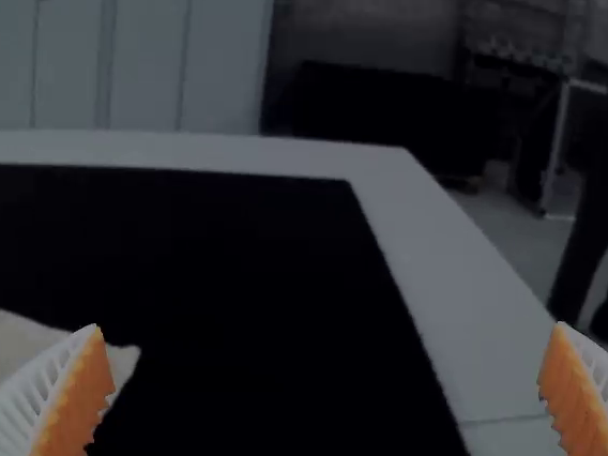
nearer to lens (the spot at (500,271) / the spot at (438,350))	The spot at (438,350)
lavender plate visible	No
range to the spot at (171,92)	3.34 m
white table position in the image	(427,292)
